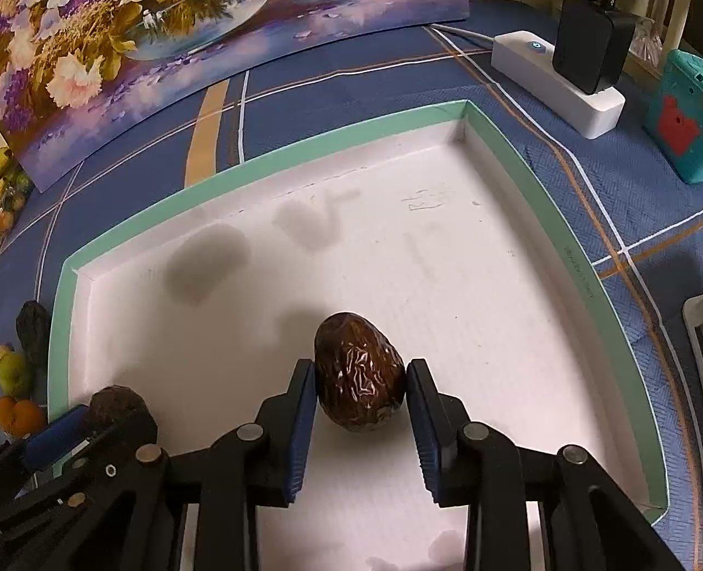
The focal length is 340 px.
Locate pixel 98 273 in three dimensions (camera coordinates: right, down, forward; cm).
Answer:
(-18.3, -0.8, 19.4)

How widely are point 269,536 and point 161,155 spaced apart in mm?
283

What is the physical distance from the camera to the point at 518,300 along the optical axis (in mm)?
142

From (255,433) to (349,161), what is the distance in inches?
6.12

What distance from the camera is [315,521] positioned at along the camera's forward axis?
0.12 meters

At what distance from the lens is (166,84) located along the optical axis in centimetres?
26.9

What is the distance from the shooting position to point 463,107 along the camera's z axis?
16.5cm

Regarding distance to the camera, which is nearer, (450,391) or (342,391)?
(342,391)

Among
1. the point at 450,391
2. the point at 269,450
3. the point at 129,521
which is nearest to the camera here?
the point at 129,521

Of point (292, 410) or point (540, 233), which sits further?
point (540, 233)

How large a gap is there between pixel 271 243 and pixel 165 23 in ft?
0.91

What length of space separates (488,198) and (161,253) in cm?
20.0

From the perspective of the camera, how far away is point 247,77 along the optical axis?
0.28 metres

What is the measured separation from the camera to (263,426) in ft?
0.25

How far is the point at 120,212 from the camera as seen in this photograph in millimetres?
220

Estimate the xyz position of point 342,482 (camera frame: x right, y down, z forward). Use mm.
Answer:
(-4, 82, 124)

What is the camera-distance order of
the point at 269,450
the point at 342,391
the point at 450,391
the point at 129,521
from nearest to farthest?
the point at 129,521 → the point at 269,450 → the point at 342,391 → the point at 450,391

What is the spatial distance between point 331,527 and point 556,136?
0.26 meters

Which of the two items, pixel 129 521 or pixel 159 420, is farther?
pixel 159 420

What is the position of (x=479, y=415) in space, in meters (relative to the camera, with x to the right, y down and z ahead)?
(0.053, 0.054, 0.126)

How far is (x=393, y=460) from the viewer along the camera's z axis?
0.12m

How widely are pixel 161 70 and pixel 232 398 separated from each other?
0.33 meters

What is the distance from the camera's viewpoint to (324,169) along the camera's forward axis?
0.607 feet
